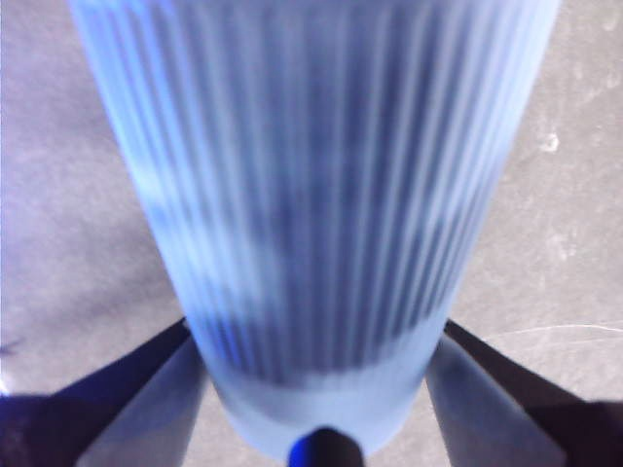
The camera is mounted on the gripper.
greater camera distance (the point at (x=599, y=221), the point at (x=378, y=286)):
point at (x=599, y=221)
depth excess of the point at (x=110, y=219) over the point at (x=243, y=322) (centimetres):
8.1
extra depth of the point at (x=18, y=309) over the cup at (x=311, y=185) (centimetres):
9.3
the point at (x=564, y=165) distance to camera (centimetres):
28.7
